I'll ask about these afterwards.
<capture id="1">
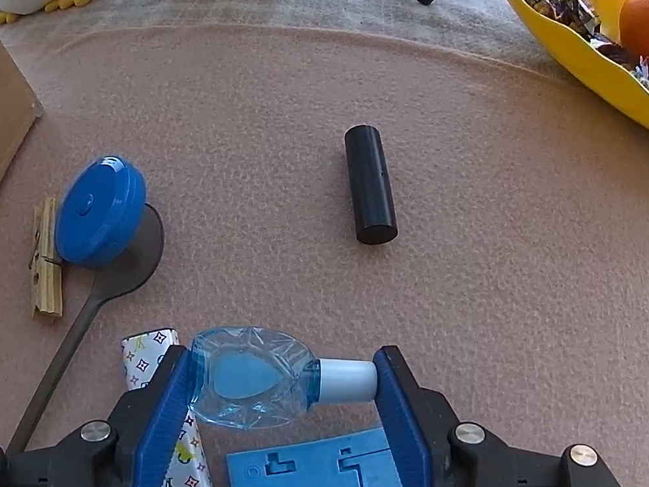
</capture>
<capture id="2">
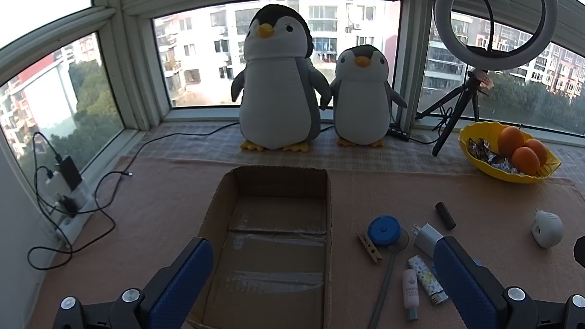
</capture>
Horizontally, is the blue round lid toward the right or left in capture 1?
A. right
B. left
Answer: B.
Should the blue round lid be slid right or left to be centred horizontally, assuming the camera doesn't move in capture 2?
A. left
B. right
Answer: A.
